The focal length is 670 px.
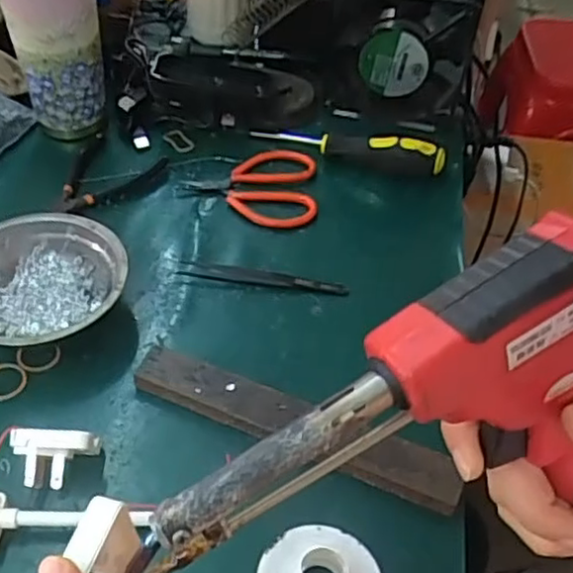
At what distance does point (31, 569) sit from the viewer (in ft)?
1.13

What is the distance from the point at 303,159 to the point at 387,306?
0.17 m

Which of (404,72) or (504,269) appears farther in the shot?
(404,72)

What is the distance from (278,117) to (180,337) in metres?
0.26

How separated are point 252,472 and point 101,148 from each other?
464 millimetres

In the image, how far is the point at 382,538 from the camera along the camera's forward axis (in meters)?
0.37

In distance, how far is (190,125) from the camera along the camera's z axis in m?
0.62

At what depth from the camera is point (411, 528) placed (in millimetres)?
374

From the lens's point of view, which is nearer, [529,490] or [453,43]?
[529,490]

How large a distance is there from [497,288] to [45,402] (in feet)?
1.02

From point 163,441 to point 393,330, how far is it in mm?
233

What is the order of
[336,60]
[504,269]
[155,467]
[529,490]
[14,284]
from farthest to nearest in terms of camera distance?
[336,60] > [14,284] > [155,467] > [529,490] > [504,269]

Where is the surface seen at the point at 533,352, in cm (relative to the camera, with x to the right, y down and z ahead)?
(7.6, 2.2, 21.9)

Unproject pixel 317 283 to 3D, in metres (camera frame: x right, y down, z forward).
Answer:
(0.021, -0.001, 0.502)

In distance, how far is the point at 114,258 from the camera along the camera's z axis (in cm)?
46.8

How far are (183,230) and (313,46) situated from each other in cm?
22.5

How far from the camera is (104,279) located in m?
0.48

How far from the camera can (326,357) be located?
459mm

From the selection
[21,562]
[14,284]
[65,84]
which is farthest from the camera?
[65,84]

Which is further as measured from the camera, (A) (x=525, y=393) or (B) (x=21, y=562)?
(B) (x=21, y=562)

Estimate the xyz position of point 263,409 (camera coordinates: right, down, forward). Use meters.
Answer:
(-0.015, 0.077, 0.411)

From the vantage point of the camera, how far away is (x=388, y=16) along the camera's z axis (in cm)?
58.4

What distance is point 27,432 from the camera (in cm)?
35.9
